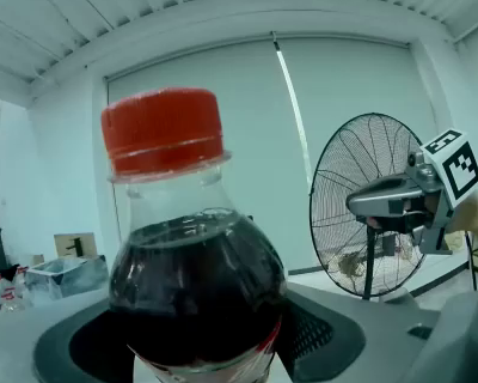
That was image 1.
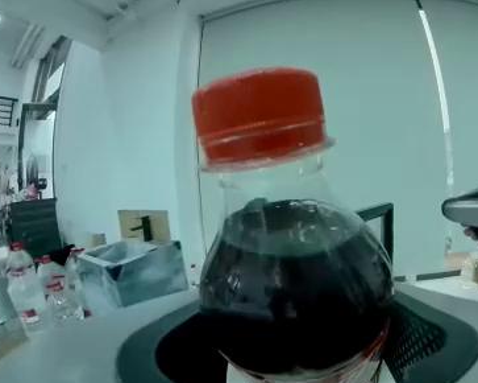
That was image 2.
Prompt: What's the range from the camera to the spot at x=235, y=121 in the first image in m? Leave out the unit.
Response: 1.39

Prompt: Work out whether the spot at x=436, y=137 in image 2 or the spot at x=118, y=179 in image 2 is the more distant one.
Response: spot at x=118, y=179 in image 2

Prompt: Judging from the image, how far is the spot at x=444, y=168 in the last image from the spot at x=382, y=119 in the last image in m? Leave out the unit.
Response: 0.49

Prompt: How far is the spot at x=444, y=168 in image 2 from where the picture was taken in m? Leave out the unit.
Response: 0.75

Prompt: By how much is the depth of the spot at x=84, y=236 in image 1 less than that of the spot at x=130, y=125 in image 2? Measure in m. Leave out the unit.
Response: 0.36

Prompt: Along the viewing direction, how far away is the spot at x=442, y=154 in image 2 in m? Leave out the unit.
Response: 0.75

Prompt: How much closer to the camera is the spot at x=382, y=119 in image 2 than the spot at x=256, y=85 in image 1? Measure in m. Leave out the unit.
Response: 0.49

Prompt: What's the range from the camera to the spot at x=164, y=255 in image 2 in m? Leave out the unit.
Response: 1.20

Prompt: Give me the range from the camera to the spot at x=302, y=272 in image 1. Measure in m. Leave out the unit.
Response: 1.42

